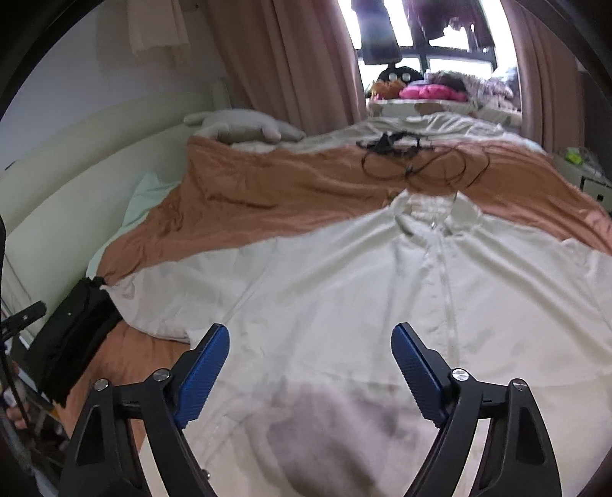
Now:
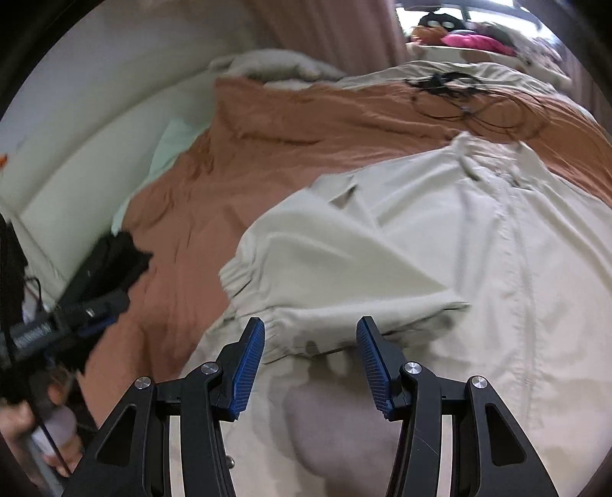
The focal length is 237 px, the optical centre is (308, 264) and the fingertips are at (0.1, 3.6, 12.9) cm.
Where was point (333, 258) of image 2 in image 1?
[286, 309]
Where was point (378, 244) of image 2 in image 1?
[321, 296]
